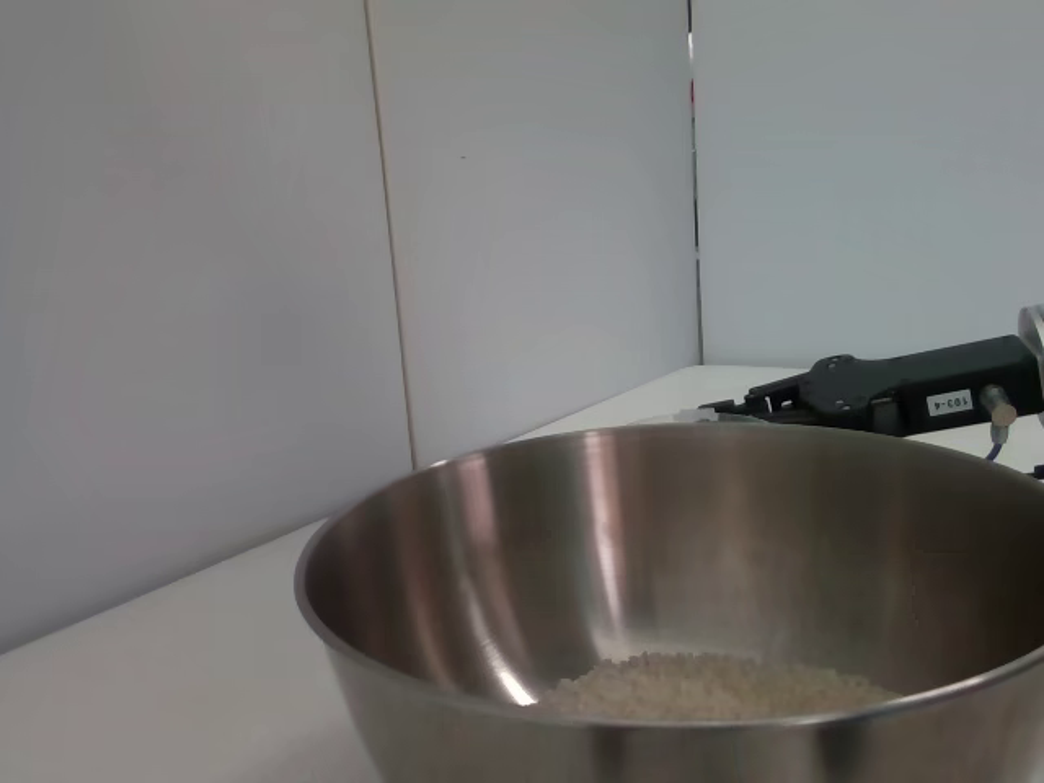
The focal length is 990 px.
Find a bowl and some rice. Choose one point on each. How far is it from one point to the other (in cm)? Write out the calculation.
Bowl: pixel (685, 537), depth ~ 38.3 cm
Rice: pixel (703, 689), depth ~ 35.7 cm
Difference across the image ~ 5.0 cm
Depth difference = 38.3 - 35.7 = 2.6 cm
Total distance = sqrt(difference across the image**2 + depth difference**2) = sqrt(5.0**2 + 2.6**2) = 5.6 cm
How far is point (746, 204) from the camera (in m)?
0.90
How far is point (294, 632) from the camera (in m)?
0.44
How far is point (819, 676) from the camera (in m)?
0.35
